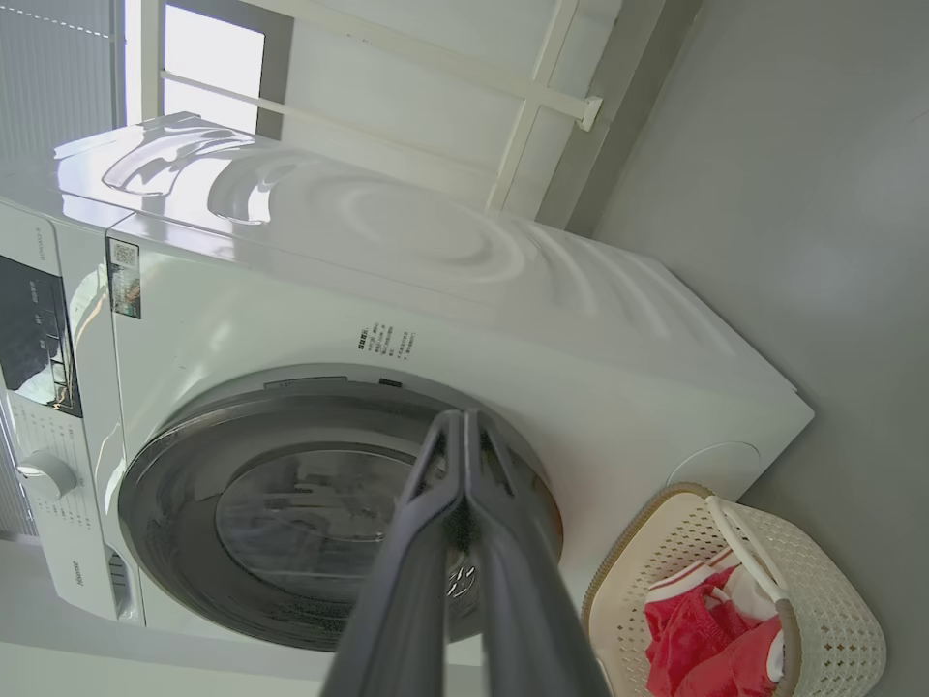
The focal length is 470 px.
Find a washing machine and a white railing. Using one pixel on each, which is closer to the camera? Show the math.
Washing machine: pixel (253, 303), depth ≈ 39.1 cm
White railing: pixel (528, 88), depth ≈ 106.0 cm
Compare the depths: 39.1 < 106.0
Answer: washing machine
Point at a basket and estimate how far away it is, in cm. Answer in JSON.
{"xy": [687, 524], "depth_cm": 52.1}
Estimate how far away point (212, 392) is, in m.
0.43
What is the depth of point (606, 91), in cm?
110.5
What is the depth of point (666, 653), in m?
0.47
